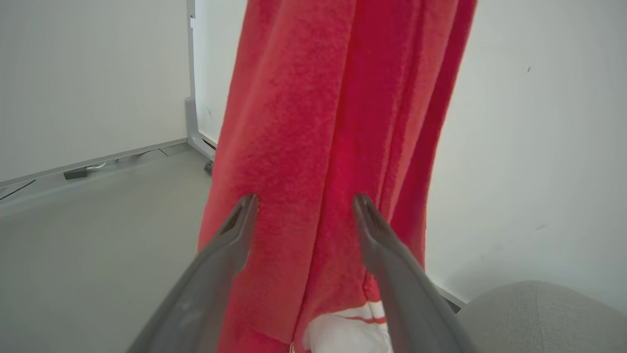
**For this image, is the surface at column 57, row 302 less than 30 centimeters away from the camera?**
No

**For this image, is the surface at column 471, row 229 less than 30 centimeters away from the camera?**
No

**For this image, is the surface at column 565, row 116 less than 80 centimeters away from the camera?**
Yes

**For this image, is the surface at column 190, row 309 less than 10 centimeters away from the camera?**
Yes

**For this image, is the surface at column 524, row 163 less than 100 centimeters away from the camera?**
Yes

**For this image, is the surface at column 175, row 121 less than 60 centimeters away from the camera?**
No

